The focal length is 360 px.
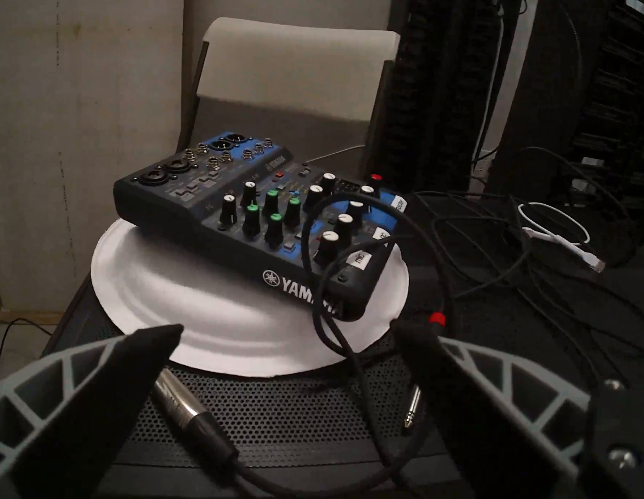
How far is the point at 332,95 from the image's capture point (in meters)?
0.782

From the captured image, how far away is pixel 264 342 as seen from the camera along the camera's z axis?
209 mm

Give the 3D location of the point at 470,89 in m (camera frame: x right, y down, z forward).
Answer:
(0.464, -0.491, 1.052)

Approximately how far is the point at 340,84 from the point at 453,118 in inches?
19.34

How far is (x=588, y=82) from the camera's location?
410 millimetres

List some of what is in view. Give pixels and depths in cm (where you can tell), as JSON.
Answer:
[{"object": "red ring", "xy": [438, 320]}, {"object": "plug", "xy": [190, 419], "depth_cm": 15.5}, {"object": "Yamaha mixer", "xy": [258, 212]}]

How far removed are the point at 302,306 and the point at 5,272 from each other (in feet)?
3.925

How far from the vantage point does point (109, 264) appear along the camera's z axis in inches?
9.61

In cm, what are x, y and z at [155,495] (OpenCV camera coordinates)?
(-7.0, 10.8, 13.5)

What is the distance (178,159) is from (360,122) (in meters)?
0.575

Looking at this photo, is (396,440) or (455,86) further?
(455,86)

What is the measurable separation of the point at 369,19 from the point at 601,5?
79.8cm

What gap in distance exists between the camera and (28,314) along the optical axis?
949 mm

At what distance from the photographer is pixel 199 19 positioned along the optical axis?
0.912 m

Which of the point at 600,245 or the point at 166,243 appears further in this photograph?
the point at 600,245

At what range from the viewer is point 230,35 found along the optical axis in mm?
788

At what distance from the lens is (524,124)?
1.711 feet

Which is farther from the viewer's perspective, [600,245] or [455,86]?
[455,86]
